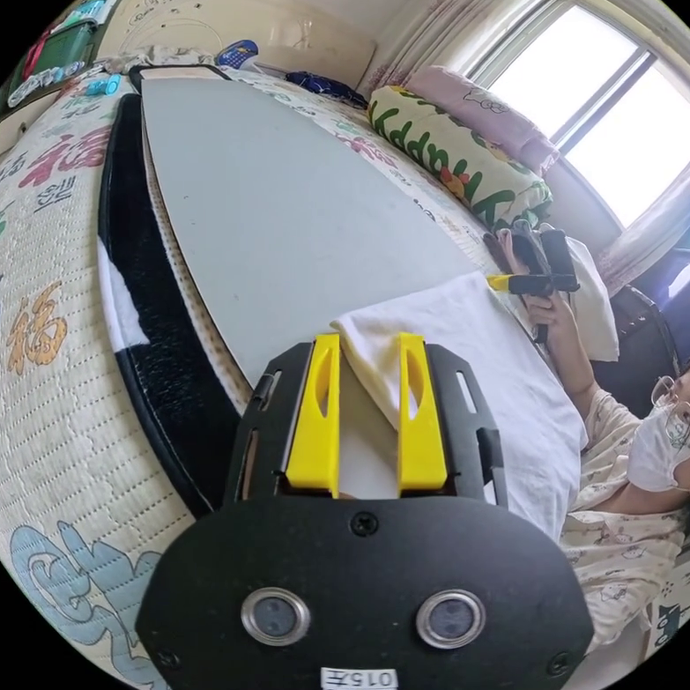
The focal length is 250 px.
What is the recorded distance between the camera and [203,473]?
0.792ft

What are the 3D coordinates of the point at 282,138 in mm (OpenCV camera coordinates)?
(-268, -798, 750)

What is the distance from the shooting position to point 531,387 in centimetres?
58.4

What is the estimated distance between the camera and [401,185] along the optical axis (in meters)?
1.05

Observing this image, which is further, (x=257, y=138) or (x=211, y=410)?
(x=257, y=138)

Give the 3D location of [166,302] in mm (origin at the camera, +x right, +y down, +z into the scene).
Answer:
(-261, -57, 307)

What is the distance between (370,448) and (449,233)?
3.358ft

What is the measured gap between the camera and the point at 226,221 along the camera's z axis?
420 millimetres

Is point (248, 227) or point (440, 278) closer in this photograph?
point (248, 227)

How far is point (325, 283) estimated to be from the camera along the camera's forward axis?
1.499 ft

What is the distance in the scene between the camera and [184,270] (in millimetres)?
340

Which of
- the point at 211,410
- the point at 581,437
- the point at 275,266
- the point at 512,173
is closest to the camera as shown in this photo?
the point at 211,410

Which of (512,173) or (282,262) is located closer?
(282,262)

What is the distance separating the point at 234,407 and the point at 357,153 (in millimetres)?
1265

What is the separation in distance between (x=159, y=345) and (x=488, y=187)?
2.13 meters

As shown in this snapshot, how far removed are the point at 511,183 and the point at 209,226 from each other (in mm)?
2013

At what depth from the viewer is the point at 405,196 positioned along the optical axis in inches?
36.71

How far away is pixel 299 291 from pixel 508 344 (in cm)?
61.2

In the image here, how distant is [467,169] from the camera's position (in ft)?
4.86

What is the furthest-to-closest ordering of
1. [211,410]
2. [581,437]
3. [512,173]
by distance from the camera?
[512,173], [581,437], [211,410]

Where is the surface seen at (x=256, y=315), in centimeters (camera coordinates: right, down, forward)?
(-13.4, -4.4, 36.1)

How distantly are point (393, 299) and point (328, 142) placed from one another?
3.197 ft

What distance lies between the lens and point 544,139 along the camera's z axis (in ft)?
3.77
